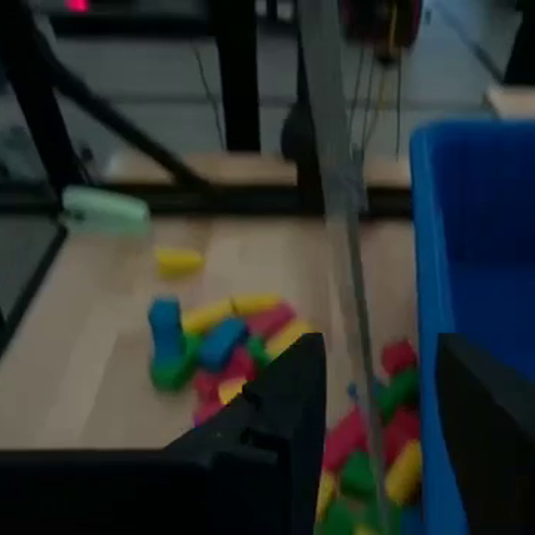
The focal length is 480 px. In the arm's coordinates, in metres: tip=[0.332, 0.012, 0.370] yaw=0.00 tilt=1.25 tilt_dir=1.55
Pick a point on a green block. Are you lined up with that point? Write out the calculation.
Green block: at (357, 480)
Spot straight below the gripper: below the image
Gap right in the image ≈ 0.031 m
Gap up in the image ≈ 0.137 m
Image right, in the arm's axes = (cos(yaw), sin(yaw)) = (cos(0.00), sin(0.00)) = (1.000, 0.000)
Image up, in the arm's axes = (-sin(yaw), cos(yaw)) = (0.000, 1.000)
Move = gap right · image right + gap up · image up = 0.031 · (1.000, 0.000) + 0.137 · (0.000, 1.000) = (0.031, 0.137) m
Goal = tip + move = (0.332, 0.012) + (0.031, 0.137) = (0.363, 0.149) m
Distance to move = √(0.031² + 0.137²) = 0.140 m
Lined up (within 0.02 m)? 0.140 ≥ 0.02, so no
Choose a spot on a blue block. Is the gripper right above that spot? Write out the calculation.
Blue block: at (228, 335)
Spot straight below the gripper: below the image
Gap right in the image ≈ -0.108 m
Gap up in the image ≈ 0.297 m
Image right, in the arm's axes = (cos(yaw), sin(yaw)) = (cos(0.00), sin(0.00)) = (1.000, 0.000)
Image up, in the arm's axes = (-sin(yaw), cos(yaw)) = (0.000, 1.000)
Move = gap right · image right + gap up · image up = -0.108 · (1.000, 0.000) + 0.297 · (0.000, 1.000) = (-0.108, 0.297) m
Goal = tip + move = (0.332, 0.012) + (-0.108, 0.297) = (0.224, 0.309) m
Distance to move = √((-0.108)² + 0.297²) = 0.316 m
Lined up (within 0.02 m)? 0.316 ≥ 0.02, so no
